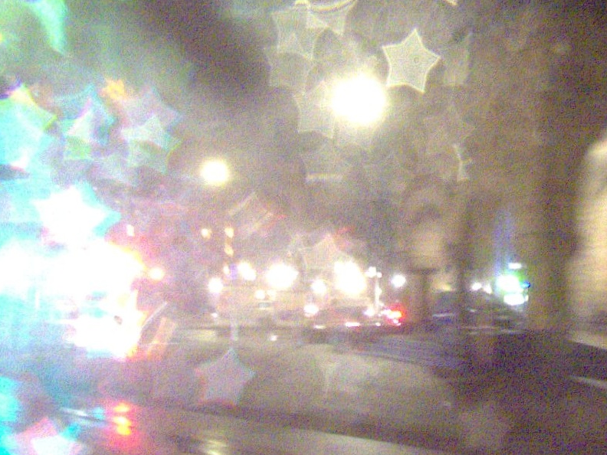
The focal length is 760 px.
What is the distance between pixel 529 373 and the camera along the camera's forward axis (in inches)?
491

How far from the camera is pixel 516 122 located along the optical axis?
15.1 metres

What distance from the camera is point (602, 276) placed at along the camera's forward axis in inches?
805

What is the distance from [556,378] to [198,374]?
268 inches

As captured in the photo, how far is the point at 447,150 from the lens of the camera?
58.7 ft

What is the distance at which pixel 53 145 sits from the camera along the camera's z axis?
22.8 metres

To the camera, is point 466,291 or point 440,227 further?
point 440,227

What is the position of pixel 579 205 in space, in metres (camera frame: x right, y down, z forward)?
(5.32, -0.42, 14.35)

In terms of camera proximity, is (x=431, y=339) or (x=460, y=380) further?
(x=431, y=339)

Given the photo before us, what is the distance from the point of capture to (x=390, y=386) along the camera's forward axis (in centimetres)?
1183

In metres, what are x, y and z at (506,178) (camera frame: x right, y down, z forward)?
(4.21, -1.00, 15.57)

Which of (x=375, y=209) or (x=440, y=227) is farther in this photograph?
(x=375, y=209)

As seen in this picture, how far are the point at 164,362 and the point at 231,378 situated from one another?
434 centimetres

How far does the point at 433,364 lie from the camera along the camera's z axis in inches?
581

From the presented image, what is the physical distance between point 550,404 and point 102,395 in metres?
7.60

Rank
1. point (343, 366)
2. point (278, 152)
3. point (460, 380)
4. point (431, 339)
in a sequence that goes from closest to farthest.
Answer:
point (460, 380) → point (343, 366) → point (431, 339) → point (278, 152)

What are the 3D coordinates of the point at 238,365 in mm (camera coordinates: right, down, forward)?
(-1324, 2838, 16112)

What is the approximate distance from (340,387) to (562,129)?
6652mm

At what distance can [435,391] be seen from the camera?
11098 millimetres

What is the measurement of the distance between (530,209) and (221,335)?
25264 millimetres

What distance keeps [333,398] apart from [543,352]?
4964 mm

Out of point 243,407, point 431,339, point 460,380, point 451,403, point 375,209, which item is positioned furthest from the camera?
point 375,209

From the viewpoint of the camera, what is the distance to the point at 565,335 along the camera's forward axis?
13.4 meters
